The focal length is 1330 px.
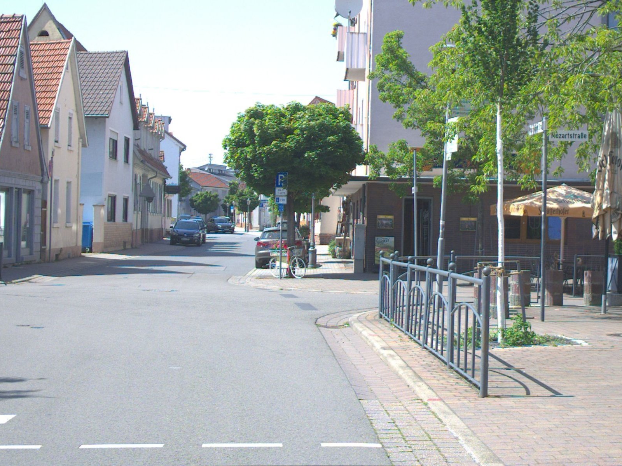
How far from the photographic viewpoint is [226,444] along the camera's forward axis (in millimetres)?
8689

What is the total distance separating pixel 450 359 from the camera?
13384 millimetres

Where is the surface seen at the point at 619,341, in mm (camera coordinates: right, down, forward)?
(3608, 1268, 15599)

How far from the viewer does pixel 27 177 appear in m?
40.3

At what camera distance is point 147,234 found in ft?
221

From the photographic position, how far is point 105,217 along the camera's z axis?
188ft

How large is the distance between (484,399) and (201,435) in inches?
106

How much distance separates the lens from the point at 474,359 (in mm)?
13877

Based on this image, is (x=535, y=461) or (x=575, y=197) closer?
(x=535, y=461)

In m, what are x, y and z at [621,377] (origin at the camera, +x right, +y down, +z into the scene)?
(2.84, 1.31, 12.18)

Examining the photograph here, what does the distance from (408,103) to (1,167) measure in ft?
38.1

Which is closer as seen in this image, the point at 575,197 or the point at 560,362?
the point at 560,362

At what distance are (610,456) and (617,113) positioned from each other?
44.1 feet

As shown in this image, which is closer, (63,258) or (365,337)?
(365,337)

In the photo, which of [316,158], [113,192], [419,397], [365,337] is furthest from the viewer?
[113,192]

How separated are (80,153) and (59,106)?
362 centimetres

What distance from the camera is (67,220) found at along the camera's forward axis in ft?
154

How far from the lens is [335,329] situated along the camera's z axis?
19.6m

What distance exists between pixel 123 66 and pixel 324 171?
2512 centimetres

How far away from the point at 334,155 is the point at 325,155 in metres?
0.24

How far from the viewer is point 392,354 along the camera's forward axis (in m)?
14.8

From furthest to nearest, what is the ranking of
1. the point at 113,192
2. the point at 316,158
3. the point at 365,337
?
the point at 113,192, the point at 316,158, the point at 365,337

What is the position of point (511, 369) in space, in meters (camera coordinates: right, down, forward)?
(1.93, 1.31, 12.85)
